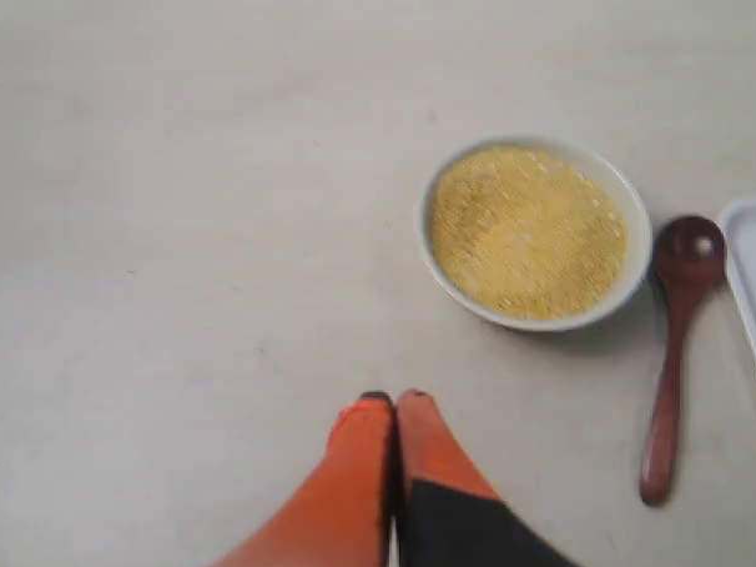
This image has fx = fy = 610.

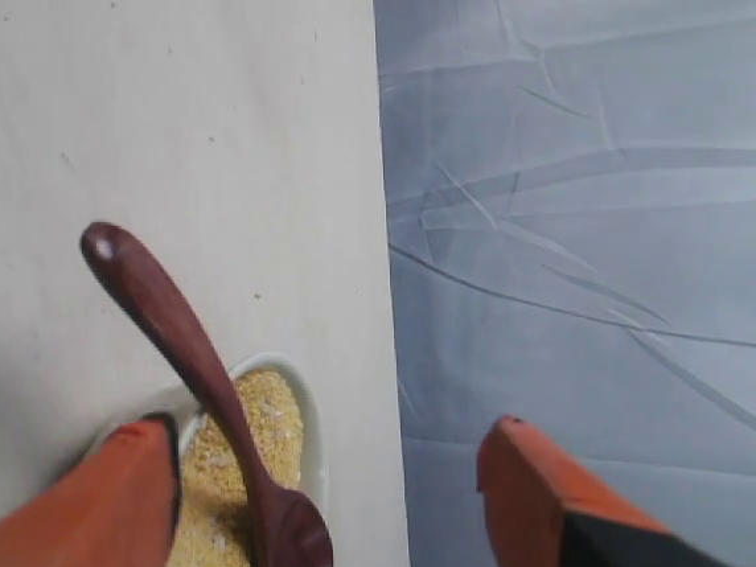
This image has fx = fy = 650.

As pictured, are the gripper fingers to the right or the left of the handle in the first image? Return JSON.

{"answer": "left"}

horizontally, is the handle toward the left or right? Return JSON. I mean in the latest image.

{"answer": "left"}

